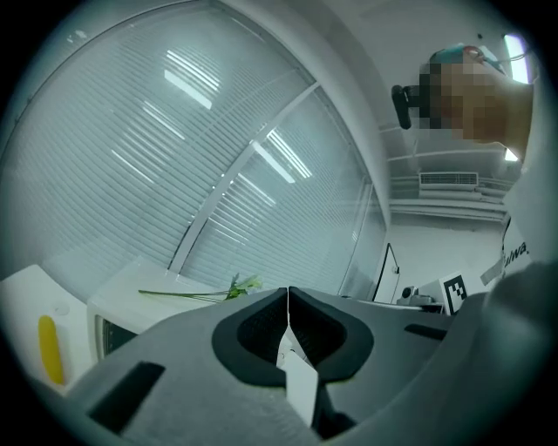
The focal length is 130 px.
Find the depth of the surface at (349, 248). Measure in centimetres. No need to be exact.
The surface at (349, 248) appears at a camera distance of 102 centimeters.
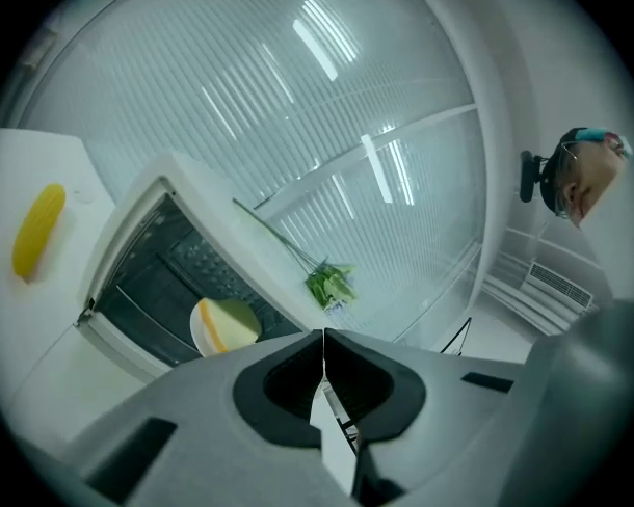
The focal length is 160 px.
Find the depth of the surface at (359, 342). Measure in centimetres. No need to be exact.
The surface at (359, 342) appears at a camera distance of 8 centimeters.
